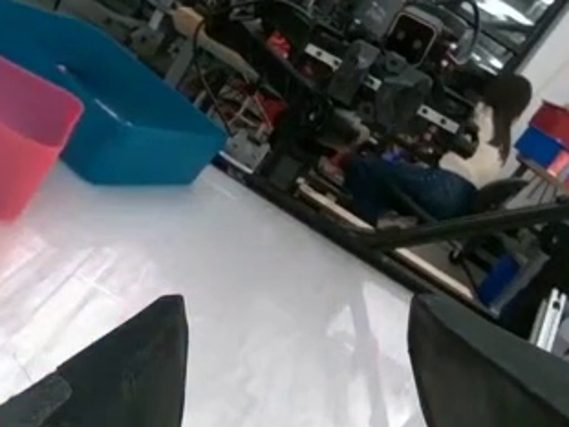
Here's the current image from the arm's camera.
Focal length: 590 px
The direct distance between the surface at [55, 242] and the surface at [191, 127] works out to 289mm.
The estimated distance from the surface at [90, 72] to the surface at [547, 26] is 5261mm.
From where the picture was taken, the surface at [344, 211] is about 889mm away.
The z-distance from the camera to the surface at [90, 72] is 737mm.
How much farther the surface at [456, 204] is than the surface at [191, 127] from the camera: 1985mm.
The surface at [55, 242] lies at roughly 441mm from the camera.
From where the picture was taken, the surface at [547, 26] is about 5172mm away.
The camera sees the surface at [233, 209] at a depth of 735mm.
